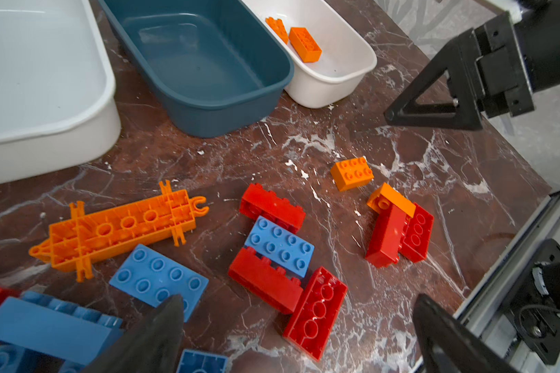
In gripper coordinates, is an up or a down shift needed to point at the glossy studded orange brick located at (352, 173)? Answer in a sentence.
Move the gripper down.
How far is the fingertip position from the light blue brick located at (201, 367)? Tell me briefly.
roughly 12.2 cm
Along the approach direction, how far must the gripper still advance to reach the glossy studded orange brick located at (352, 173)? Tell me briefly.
Roughly 20.7 cm.
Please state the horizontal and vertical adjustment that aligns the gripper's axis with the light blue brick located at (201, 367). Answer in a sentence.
It's 6.7 cm to the left and 9.8 cm down in the gripper's frame.
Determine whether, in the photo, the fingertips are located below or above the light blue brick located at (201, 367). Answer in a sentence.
In the photo, the fingertips are above the light blue brick located at (201, 367).
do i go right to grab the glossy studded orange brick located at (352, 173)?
yes
